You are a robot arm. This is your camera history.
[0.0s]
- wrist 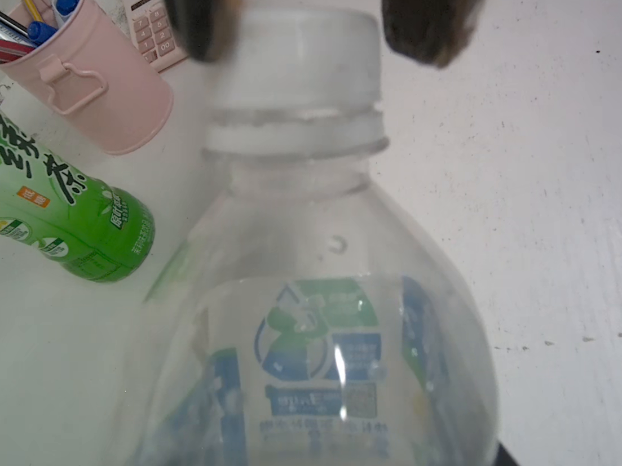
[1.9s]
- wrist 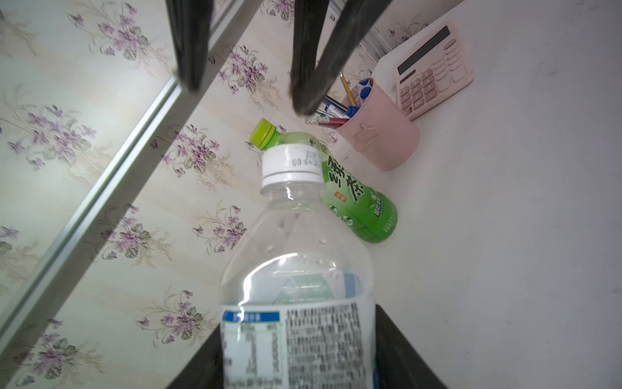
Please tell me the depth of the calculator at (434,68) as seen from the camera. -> 37.4 cm
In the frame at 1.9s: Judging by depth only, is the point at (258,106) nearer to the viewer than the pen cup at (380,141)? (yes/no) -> No
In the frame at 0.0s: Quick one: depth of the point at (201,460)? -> 9.3 cm
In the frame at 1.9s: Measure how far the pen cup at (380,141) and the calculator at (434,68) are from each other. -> 17.0 cm
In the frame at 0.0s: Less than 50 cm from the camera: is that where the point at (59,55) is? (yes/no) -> Yes
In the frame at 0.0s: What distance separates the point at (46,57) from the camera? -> 27.6 cm
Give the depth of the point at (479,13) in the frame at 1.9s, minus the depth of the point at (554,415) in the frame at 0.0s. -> 18.7 cm
